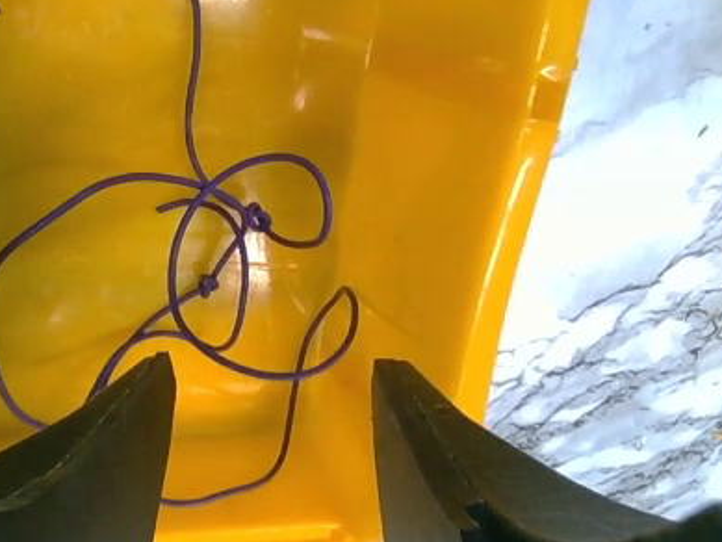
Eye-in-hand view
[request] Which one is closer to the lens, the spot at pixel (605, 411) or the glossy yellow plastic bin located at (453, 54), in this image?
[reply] the glossy yellow plastic bin located at (453, 54)
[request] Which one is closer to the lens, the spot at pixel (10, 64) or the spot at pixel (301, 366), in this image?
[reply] the spot at pixel (10, 64)
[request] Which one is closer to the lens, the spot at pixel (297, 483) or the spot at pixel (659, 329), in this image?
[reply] the spot at pixel (297, 483)
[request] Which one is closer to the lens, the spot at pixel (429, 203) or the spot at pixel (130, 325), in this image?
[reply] the spot at pixel (429, 203)
